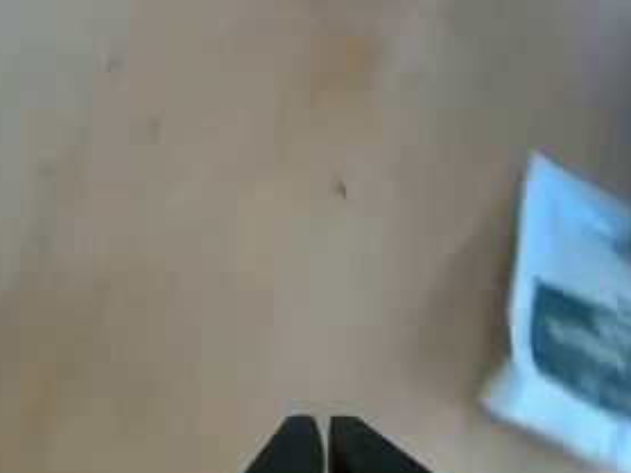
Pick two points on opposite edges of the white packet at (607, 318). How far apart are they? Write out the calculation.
True span ~ 5.4 cm
Edge pixels: (581, 456), (629, 207)
Span in the image = sqrt((629 - 581)**2 + (456 - 207)**2) = 254 px
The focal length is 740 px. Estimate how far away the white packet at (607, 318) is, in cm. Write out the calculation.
Depth = focal length * true span / span in the image = 740 * 5.4 / 254 = 15.7 cm
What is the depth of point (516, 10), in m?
0.148
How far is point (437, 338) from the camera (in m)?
0.142
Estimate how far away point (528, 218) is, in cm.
14.7
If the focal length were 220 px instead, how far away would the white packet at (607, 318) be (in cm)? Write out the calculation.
Depth = focal length * true span / span in the image = 220 * 5.4 / 254 = 4.7 cm
